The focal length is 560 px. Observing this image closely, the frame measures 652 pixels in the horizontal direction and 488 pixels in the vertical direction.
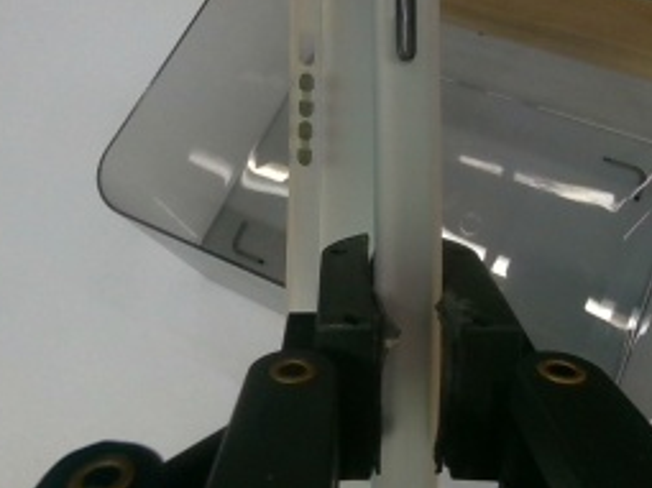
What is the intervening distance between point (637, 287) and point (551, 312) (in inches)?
1.70

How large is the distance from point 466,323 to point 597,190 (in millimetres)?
246

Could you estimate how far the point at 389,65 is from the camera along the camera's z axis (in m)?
0.082

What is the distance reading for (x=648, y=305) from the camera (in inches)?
10.26

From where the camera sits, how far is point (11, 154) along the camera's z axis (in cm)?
36.6

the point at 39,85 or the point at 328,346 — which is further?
the point at 39,85

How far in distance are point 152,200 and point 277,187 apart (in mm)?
86

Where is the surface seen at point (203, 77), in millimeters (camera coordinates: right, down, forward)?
(-57, -78, 262)

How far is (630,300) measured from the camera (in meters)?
0.263

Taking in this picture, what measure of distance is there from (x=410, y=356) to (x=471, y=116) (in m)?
0.257

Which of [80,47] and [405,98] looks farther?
[80,47]

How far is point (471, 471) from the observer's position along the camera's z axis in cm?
7.8

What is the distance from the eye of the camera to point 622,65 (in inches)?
12.13

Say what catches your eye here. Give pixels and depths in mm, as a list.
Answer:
- open box (568, 192): 287 mm
- phone (400, 116): 82 mm

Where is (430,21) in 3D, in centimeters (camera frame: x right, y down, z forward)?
(1.6, -3.3, 8.2)

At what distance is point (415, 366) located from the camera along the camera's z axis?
0.083 metres

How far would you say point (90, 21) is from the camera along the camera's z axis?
396mm

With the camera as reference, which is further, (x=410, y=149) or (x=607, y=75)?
(x=607, y=75)
